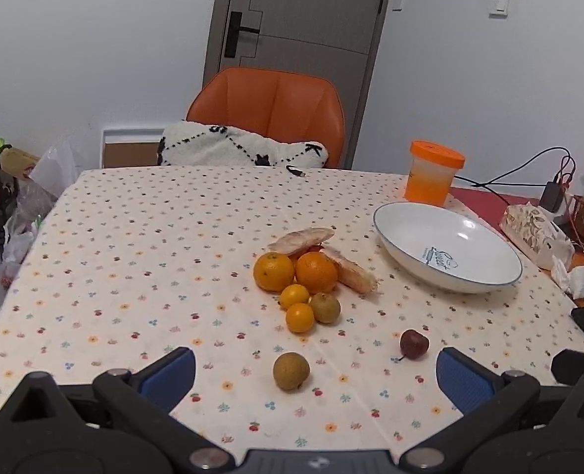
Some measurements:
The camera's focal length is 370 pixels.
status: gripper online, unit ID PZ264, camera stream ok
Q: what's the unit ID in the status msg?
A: The unit ID is PZ264.
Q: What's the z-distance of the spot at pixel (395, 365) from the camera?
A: 11.1 inches.
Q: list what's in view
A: A table with a patterned cloth, assorted fruit, a white bowl, a container with an orange lid, a tissue pack, some cables, an orange-brown chair, a door and the gripper.
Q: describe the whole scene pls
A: A table with a light, dotted cloth has a loose cluster of orange, yellow and brownish fruit near the middle, with a couple of small round ones set apart. A white bowl and an orange-lidded container are on the right side. Behind the table there's an orange-brown chair with a patterned white cloth by it, in front of a grey door.
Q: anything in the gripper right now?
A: no, it's empty
